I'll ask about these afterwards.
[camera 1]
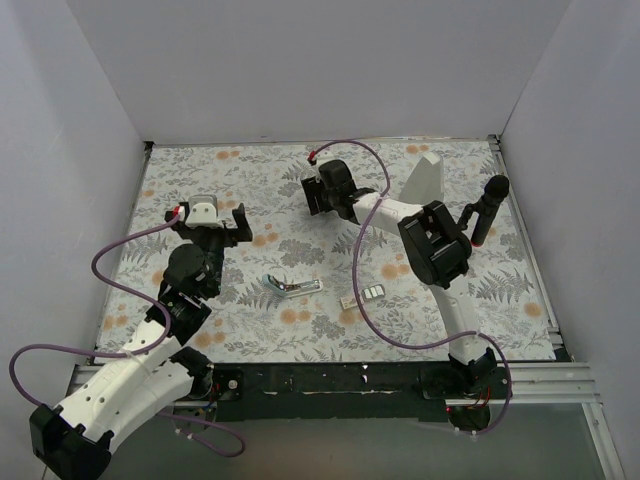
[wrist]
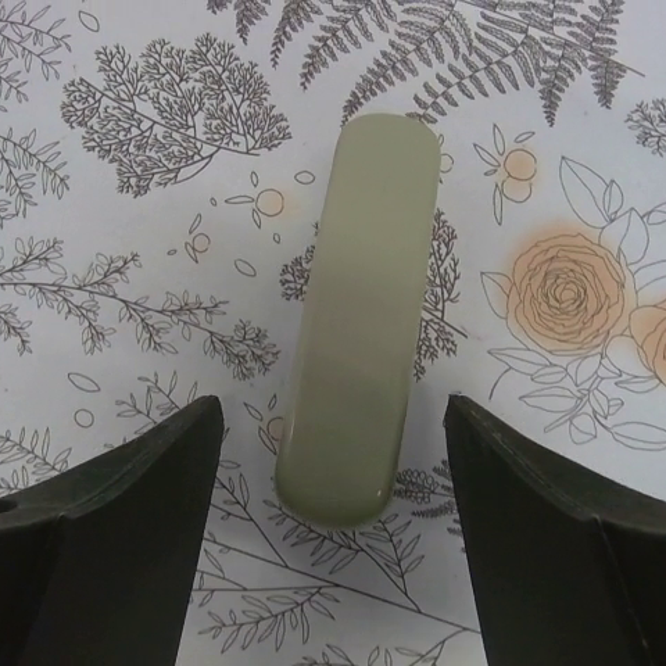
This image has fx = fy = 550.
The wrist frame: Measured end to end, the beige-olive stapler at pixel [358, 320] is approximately 10.2 centimetres.
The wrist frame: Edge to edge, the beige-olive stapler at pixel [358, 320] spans 2.7 centimetres.
